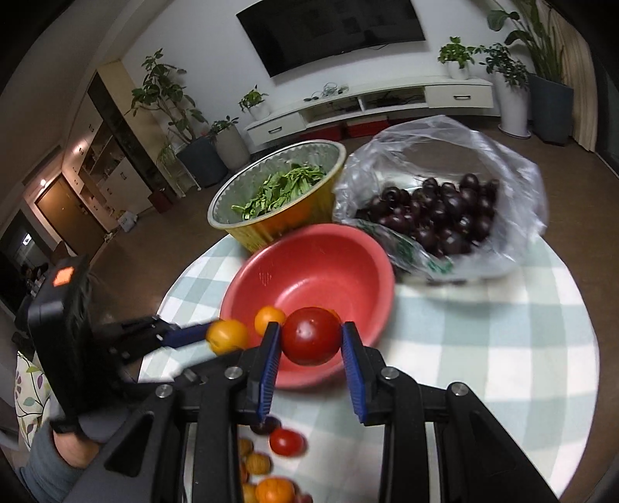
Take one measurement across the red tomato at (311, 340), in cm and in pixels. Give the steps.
Actual size ≈ 3.0 cm
Edge pixels: (311, 307), (311, 365)
Size in pixels = 365 - 307 = 58 px
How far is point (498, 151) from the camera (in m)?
0.142
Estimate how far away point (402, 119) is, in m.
1.467
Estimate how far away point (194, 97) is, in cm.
175.0
